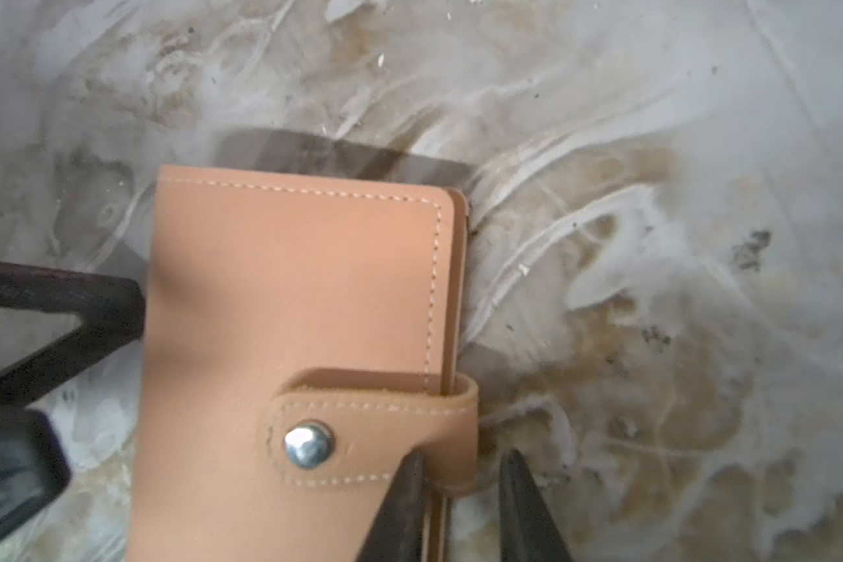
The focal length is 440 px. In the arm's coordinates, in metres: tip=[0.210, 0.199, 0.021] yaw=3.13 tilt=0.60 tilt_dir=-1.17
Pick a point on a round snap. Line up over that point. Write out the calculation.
Round snap: at (308, 443)
Spot straight below the gripper: (466, 478)
Error right in the picture ≈ -0.032 m
Error up in the picture ≈ 0.008 m
Picture right, in the arm's axes = (cos(yaw), sin(yaw)) = (cos(3.13), sin(3.13)) = (-1.000, 0.012)
Picture up, in the arm's axes = (-sin(yaw), cos(yaw)) = (-0.012, -1.000)
Move = error right · picture right + error up · picture up = -0.032 · (-1.000, 0.012) + 0.008 · (-0.012, -1.000) = (0.032, -0.008) m
Target = tip + move = (0.210, 0.199) + (0.032, -0.008) = (0.242, 0.191) m
Length of the move = √(0.032² + (-0.008)²) = 0.033 m
Lined up before the move (within 0.02 m)? 0.033 ≥ 0.02, so no
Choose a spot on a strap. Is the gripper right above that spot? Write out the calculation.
Strap: at (369, 413)
Spot straight below the gripper: (466, 478)
Error right in the picture ≈ -0.019 m
Error up in the picture ≈ 0.014 m
Picture right, in the arm's axes = (cos(yaw), sin(yaw)) = (cos(3.13), sin(3.13)) = (-1.000, 0.012)
Picture up, in the arm's axes = (-sin(yaw), cos(yaw)) = (-0.012, -1.000)
Move = error right · picture right + error up · picture up = -0.019 · (-1.000, 0.012) + 0.014 · (-0.012, -1.000) = (0.019, -0.014) m
Target = tip + move = (0.210, 0.199) + (0.019, -0.014) = (0.229, 0.185) m
Length of the move = √(0.019² + (-0.014)²) = 0.024 m
Lined up (within 0.02 m)? 0.024 ≥ 0.02, so no
